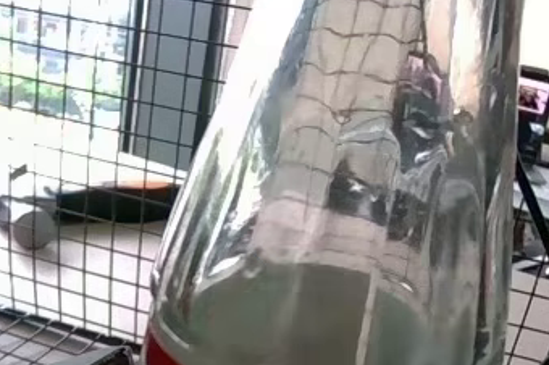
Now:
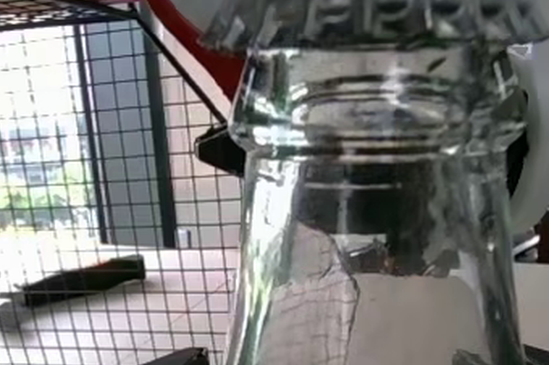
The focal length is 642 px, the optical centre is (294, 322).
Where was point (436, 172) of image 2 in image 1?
out of view
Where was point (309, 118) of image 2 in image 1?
out of view
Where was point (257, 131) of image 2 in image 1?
out of view
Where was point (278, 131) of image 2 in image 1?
out of view
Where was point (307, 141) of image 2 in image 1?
out of view
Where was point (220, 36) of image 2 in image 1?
out of view
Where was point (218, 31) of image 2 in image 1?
out of view
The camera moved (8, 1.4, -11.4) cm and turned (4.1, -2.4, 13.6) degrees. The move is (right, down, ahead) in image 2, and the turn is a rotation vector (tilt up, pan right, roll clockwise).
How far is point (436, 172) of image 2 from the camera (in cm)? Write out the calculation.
Same point in image 1: out of view, so can't triangulate
Depth ≈ 7.2 cm
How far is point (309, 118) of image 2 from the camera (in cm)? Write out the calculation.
Same point in image 1: out of view, so can't triangulate
Depth ≈ 7.2 cm
